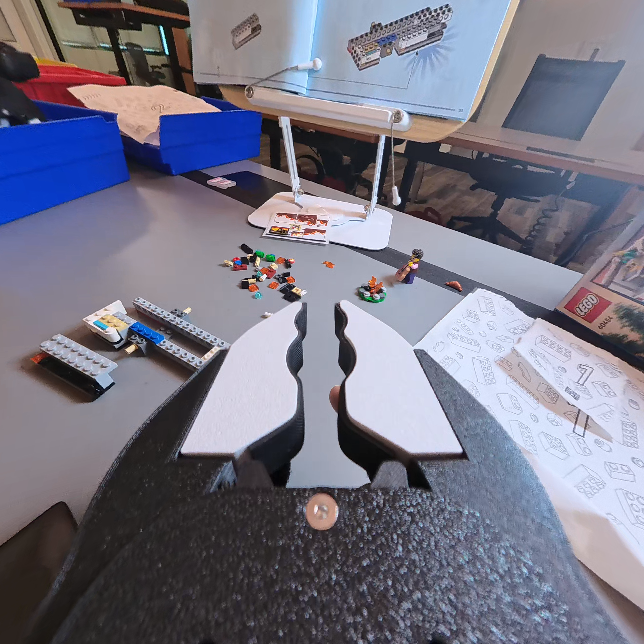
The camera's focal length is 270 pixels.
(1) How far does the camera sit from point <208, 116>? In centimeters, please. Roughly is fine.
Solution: 55 cm.
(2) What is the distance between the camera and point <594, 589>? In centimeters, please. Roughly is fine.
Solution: 15 cm.
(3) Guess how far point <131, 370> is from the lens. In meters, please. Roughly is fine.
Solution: 0.22 m.
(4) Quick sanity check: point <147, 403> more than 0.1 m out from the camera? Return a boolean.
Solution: True
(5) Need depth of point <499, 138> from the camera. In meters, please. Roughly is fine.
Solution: 1.37 m.
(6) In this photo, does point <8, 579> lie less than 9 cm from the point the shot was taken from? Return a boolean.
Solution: False
